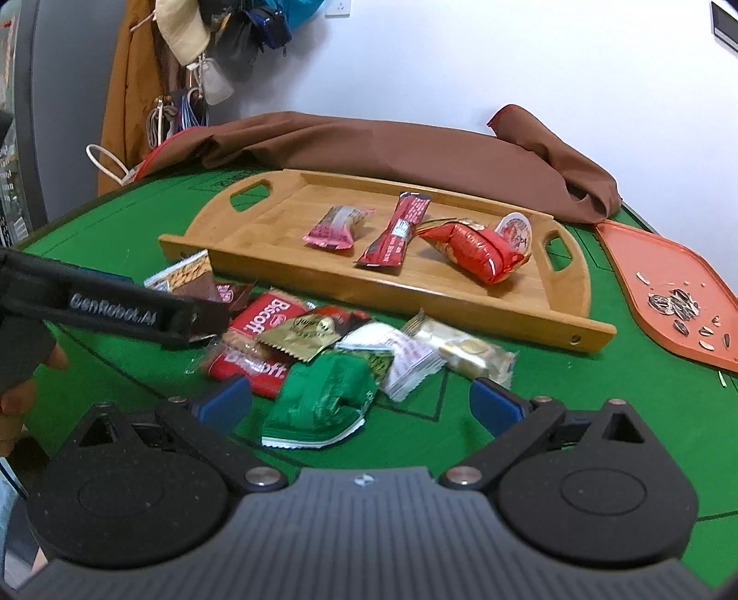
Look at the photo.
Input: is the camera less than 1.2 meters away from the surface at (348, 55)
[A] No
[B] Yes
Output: [B]
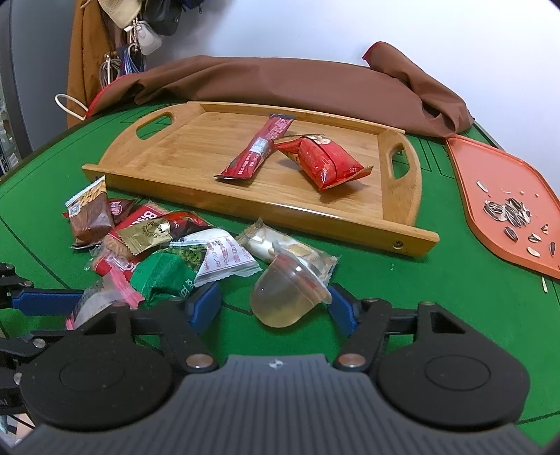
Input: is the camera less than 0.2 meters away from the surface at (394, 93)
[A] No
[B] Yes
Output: [A]
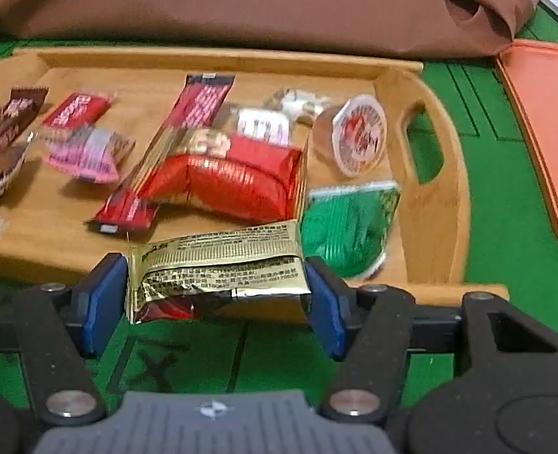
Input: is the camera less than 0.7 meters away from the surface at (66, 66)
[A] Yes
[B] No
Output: [A]
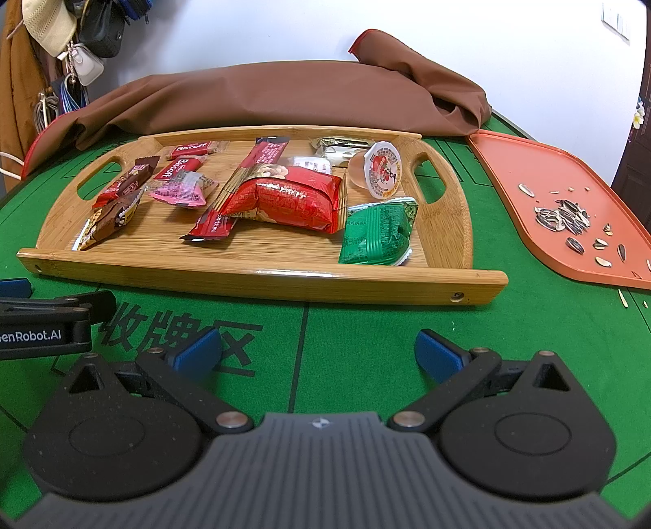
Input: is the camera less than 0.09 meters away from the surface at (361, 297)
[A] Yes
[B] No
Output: [B]
